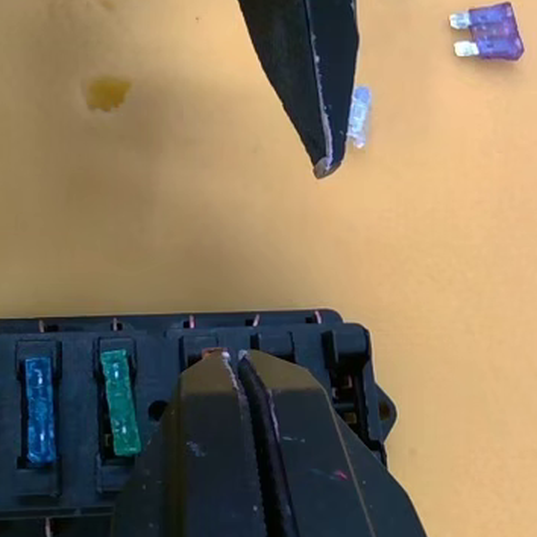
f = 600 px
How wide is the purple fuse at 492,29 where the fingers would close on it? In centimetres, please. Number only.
1.9
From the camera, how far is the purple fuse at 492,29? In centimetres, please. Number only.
17.8
